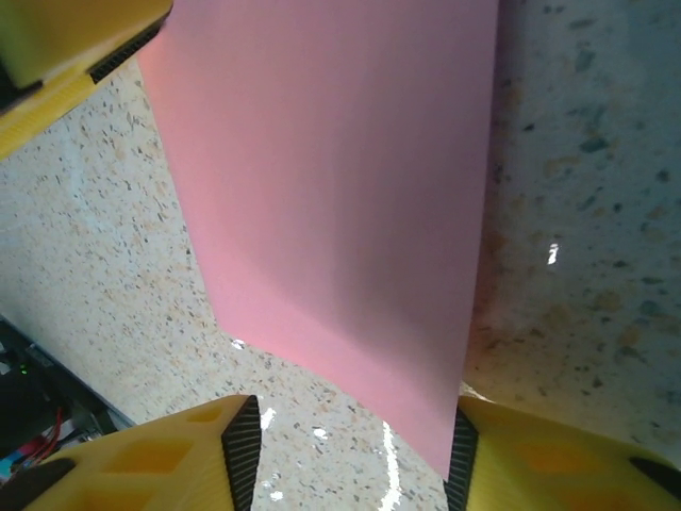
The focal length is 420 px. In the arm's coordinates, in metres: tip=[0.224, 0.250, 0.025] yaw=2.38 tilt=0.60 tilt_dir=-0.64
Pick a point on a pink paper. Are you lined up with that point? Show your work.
Pink paper: pixel (325, 125)
Where the gripper would land if lowered straight down: (388, 365)
Gap right in the image ≈ -0.016 m
Gap up in the image ≈ 0.058 m
Image right, in the arm's axes = (cos(yaw), sin(yaw)) = (cos(2.38), sin(2.38)) = (-0.724, 0.690)
Image up, in the arm's axes = (-sin(yaw), cos(yaw)) = (-0.690, -0.724)
Move = gap right × image right + gap up × image up = -0.016 × (-0.724, 0.690) + 0.058 × (-0.690, -0.724) = (-0.028, -0.053) m
Target = tip + move = (0.224, 0.250) + (-0.028, -0.053) = (0.196, 0.197) m
Distance to move = √((-0.028)² + (-0.053)²) = 0.060 m
Lined up (within 0.02 m)? 0.060 ≥ 0.02, so no
